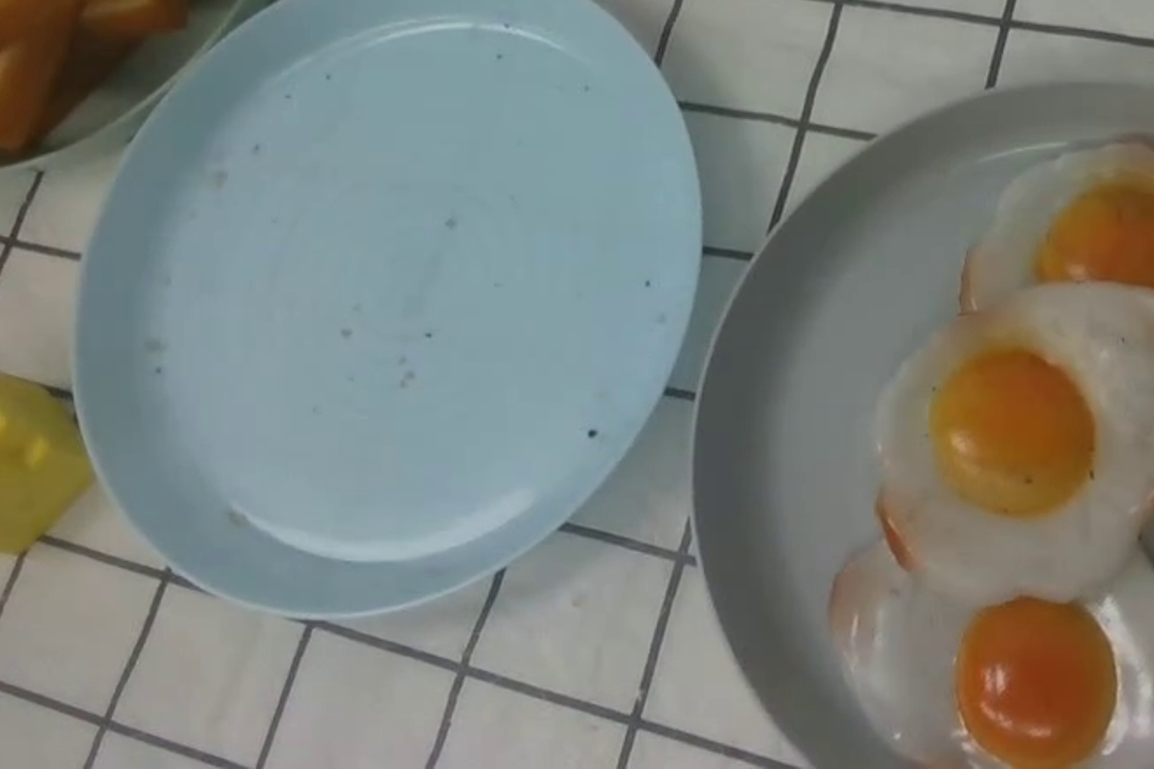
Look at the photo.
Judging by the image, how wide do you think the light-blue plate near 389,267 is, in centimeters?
18.7 cm

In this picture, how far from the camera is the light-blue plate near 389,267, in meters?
0.458 m

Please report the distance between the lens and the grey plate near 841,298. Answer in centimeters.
41.5 cm

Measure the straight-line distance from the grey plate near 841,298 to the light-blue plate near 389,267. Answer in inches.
5.3 in

